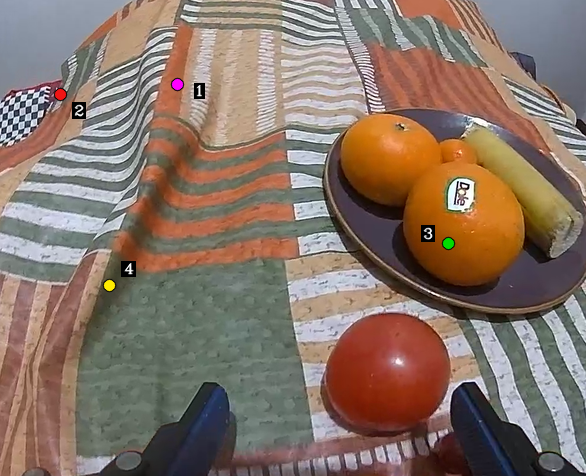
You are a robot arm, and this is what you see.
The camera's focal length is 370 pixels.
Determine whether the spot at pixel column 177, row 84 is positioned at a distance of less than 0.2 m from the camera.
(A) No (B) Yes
(A)
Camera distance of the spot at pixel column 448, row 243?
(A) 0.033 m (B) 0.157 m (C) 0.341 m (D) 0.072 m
(B)
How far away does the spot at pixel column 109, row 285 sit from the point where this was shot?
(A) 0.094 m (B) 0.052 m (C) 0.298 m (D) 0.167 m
(D)
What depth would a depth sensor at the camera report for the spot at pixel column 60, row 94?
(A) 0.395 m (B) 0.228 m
(A)
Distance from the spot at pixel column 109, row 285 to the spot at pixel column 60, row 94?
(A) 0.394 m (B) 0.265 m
(A)
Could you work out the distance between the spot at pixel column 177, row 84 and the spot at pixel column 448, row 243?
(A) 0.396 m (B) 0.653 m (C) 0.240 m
(C)
